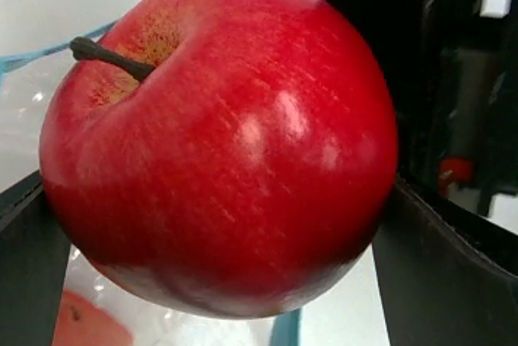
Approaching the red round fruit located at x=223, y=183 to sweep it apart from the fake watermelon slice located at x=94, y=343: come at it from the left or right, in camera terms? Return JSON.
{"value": "left"}

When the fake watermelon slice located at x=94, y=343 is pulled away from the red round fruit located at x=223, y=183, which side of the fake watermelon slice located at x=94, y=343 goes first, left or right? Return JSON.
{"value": "left"}

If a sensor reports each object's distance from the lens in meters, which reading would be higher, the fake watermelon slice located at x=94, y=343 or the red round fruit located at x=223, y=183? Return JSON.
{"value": "the fake watermelon slice"}

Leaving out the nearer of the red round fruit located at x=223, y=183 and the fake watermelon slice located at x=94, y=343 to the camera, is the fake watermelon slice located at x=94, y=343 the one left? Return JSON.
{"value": "yes"}

